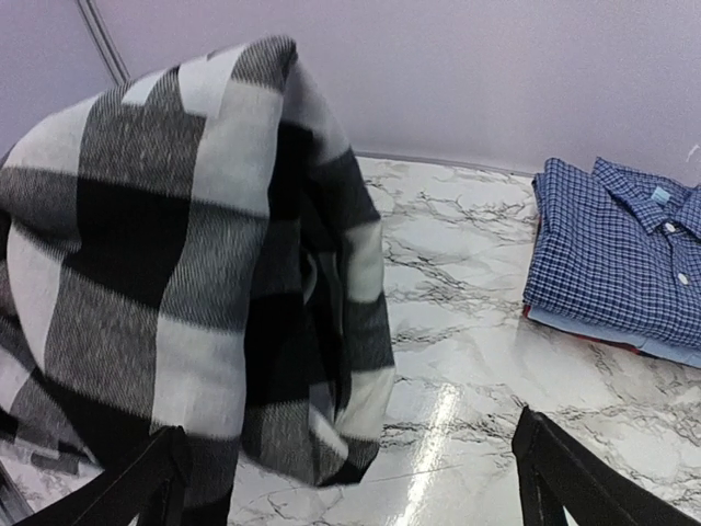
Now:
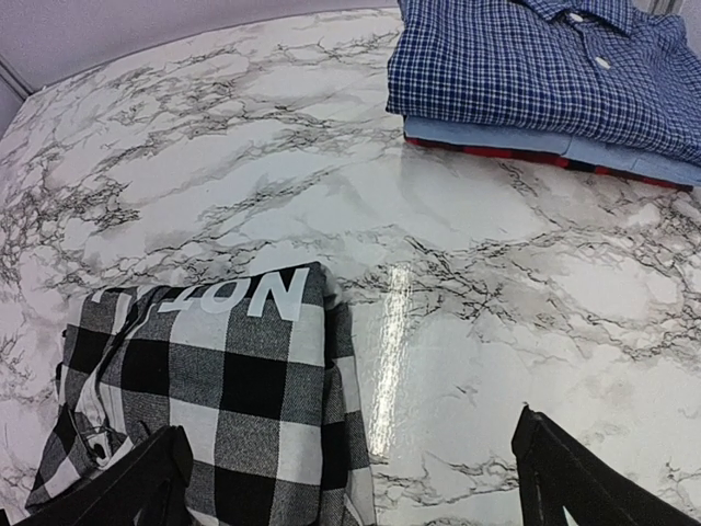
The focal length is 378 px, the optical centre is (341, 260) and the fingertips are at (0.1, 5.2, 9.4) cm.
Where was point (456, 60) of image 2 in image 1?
[580, 272]
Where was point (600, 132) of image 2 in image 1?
[669, 338]
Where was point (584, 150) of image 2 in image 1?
[654, 347]
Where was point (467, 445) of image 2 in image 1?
out of view
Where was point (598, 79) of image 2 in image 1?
[677, 297]
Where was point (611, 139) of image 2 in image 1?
[676, 343]
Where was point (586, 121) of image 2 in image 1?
[661, 330]
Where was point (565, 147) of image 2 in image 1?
[641, 343]
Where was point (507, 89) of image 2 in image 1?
[612, 302]
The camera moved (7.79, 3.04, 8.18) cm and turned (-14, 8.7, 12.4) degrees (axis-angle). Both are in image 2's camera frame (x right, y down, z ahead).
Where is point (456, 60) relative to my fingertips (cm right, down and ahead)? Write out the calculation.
Match in image 1: (580, 272)
Lens distortion: too large to triangulate
Estimated depth ≈ 21.6 cm
Right of the camera ≈ 7.5 cm
Down from the camera ≈ -13.0 cm
Offset = (right, down, depth) - fingertips = (7.5, -13.0, 21.6) - (0.1, 5.2, 9.4) = (7.4, -18.2, 12.2) cm
Would the fingertips close on that exact spot? no
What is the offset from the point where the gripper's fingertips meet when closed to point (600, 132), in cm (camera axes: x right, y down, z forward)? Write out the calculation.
Match in image 1: (669, 338)
Lens distortion: too large to triangulate
Estimated depth ≈ 19.9 cm
Right of the camera ≈ 17.1 cm
Down from the camera ≈ -8.5 cm
Offset = (right, down, depth) - fingertips = (17.1, -8.5, 19.9) - (0.1, 5.2, 9.4) = (17.0, -13.7, 10.5) cm
Would the fingertips close on that exact spot? no
